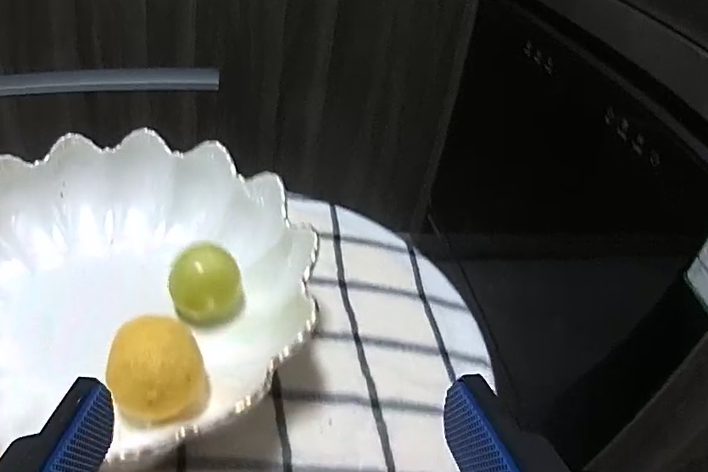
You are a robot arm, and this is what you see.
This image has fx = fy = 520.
Q: Viewed in portrait after an anticlockwise quarter-turn, does the lemon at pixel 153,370 lie toward the top or bottom?
A: bottom
Q: Which side should I shove the lemon from, right or left, so it slides out of the frame across the more distant side edge?
A: left
Q: Cropping slivers off the image's upper edge, which object is lost sooner, the green fruit at pixel 206,278 or the lemon?
A: the green fruit
